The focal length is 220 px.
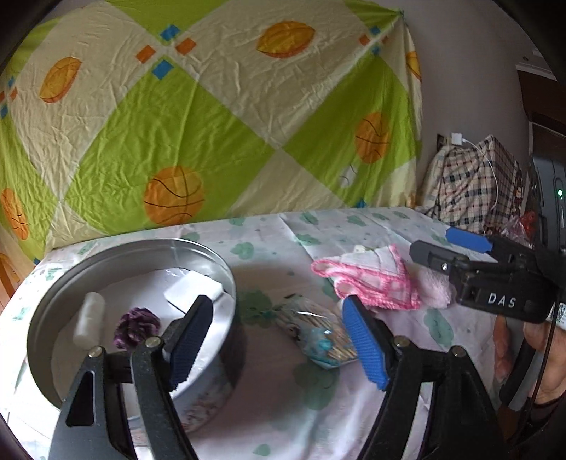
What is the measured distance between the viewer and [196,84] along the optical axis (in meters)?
0.336

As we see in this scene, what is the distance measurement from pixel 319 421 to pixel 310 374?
5.1cm

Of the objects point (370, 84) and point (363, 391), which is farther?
point (370, 84)

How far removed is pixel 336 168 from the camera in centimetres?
55.4

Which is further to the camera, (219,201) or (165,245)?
(219,201)

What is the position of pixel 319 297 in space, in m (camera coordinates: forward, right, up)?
(0.281, 0.058, -0.074)

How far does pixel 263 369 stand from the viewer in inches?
7.22

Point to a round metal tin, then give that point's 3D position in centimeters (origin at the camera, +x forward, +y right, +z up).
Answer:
(141, 248), at (28.4, -20.6, -0.9)

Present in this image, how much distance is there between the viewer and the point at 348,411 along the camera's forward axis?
13.6cm

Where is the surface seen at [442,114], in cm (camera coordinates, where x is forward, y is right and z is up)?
(57.4, 67.9, 52.3)

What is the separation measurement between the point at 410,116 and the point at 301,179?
0.430 meters

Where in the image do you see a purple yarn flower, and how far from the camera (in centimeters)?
(136, 327), 17.5 centimeters

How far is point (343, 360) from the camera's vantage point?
17.2 centimetres

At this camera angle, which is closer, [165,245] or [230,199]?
[165,245]

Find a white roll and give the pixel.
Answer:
(88, 318)

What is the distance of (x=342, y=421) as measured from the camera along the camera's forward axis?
0.420 ft

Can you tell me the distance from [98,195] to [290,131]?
0.475 meters

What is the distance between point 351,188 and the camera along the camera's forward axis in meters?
0.591

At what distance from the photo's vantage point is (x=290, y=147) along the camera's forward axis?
19.03 inches

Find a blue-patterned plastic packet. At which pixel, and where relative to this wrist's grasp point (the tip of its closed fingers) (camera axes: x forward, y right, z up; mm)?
(318, 335), offset (58, 40, -54)

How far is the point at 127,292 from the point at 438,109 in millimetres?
1104
